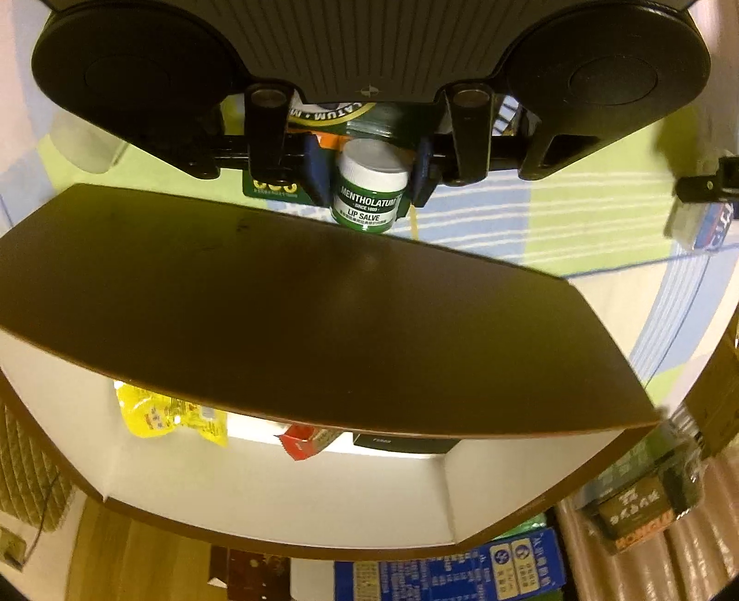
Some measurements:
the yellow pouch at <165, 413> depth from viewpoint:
26.7 centimeters
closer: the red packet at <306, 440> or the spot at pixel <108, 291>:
the spot at pixel <108, 291>
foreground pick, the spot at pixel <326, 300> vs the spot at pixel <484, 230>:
the spot at pixel <326, 300>
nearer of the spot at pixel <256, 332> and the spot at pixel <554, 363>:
the spot at pixel <256, 332>
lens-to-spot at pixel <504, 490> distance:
23.3 centimeters
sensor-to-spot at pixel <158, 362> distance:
9.0 centimeters
